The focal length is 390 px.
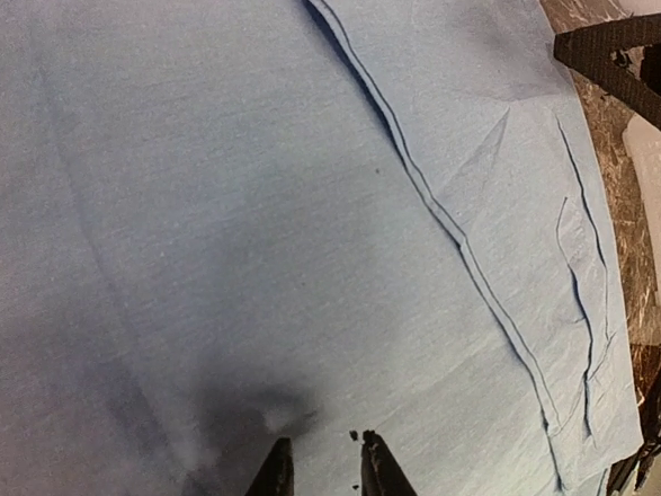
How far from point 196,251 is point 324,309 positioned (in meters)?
0.039

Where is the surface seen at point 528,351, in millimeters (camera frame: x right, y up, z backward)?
(89, -46, -154)

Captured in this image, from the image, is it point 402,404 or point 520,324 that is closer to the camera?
point 402,404

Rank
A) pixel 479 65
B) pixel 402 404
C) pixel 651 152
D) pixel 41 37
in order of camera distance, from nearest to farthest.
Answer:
1. pixel 41 37
2. pixel 402 404
3. pixel 479 65
4. pixel 651 152

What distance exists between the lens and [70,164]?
7.7 cm

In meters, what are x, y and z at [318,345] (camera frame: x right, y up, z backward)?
(-0.003, -0.027, -0.106)

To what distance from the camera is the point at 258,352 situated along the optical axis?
98 mm

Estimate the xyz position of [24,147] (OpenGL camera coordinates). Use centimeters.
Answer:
(-7.4, 2.5, -7.1)

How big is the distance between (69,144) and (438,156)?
0.116 meters

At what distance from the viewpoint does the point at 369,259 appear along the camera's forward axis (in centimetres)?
11.6

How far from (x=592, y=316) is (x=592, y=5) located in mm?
319

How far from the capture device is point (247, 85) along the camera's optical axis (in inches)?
3.91

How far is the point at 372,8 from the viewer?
12.1 centimetres

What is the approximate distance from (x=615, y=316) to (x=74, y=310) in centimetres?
27.8

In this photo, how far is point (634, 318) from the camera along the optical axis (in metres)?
0.246

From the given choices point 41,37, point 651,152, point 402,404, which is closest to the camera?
point 41,37

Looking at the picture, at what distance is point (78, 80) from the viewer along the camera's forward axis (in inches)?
3.04

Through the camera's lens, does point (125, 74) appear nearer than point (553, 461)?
Yes

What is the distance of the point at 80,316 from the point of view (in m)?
0.077

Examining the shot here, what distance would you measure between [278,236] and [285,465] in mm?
58

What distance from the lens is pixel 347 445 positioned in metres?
0.109

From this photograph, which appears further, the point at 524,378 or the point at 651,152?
the point at 651,152

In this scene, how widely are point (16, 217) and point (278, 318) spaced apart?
0.073 meters
